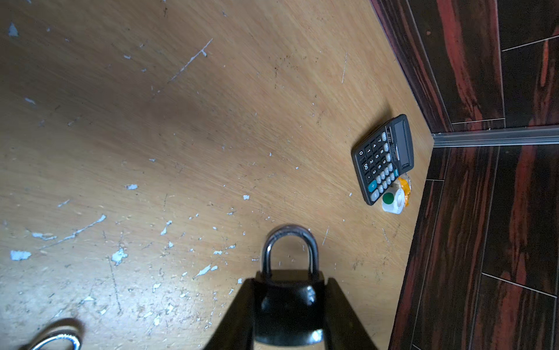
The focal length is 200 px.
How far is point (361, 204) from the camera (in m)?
0.38
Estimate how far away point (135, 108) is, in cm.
15.8
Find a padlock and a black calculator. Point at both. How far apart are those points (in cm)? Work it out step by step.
Padlock: pixel (288, 290), depth ≈ 8.0 cm
Black calculator: pixel (383, 155), depth ≈ 37.7 cm
Offset across the image ≈ 20.1 cm
Depth offset = 37.7 − 8.0 = 29.7 cm
Straight-line distance = √(offset across the image² + depth offset²) = √(20.1² + 29.7²) = 35.9 cm
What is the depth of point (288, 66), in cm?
25.1
